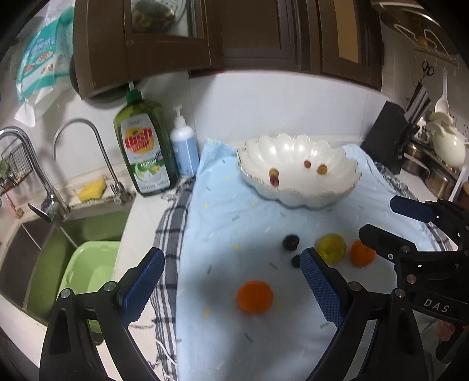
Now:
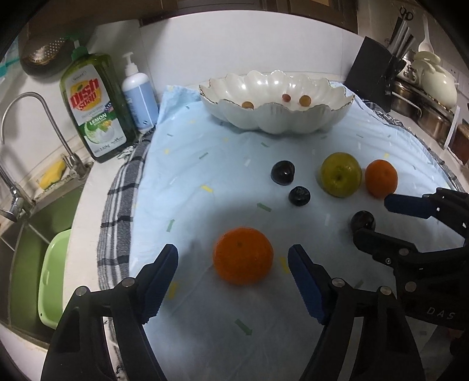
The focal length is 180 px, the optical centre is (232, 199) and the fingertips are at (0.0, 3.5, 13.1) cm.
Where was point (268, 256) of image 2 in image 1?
[270, 298]
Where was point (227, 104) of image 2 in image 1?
[259, 183]
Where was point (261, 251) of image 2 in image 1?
[266, 295]
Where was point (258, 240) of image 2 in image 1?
[265, 288]
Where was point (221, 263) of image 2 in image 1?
[242, 300]
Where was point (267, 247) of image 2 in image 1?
[270, 293]
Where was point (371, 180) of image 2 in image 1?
[354, 254]
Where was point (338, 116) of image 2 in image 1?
[344, 195]
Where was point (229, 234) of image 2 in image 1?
[247, 282]
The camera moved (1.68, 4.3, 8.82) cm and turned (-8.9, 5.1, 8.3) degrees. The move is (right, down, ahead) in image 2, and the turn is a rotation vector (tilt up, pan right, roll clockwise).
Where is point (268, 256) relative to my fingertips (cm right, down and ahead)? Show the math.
Match in image 1: (270, 298)
Lens distortion: too large to triangulate
Estimated depth ≈ 12.0 cm
Right of the camera ≈ 2.5 cm
Down from the camera ≈ 4.0 cm
From the fingertips = (right, down, depth) - fingertips = (2.5, 4.0, 12.0) - (0.0, 3.5, 13.1) = (2.5, 0.5, -1.1) cm
Is that point where the fingertips would close? maybe
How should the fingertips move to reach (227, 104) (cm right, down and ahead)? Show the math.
Match in image 1: (259, 183)
Lens distortion: too large to triangulate
Estimated depth ≈ 20.8 cm
Right of the camera ≈ -0.6 cm
Down from the camera ≈ -12.1 cm
From the fingertips = (right, down, depth) - fingertips = (-0.6, -12.1, 20.8) - (0.0, 3.5, 13.1) = (-0.6, -15.6, 7.7) cm
Is that point where the fingertips would close? no
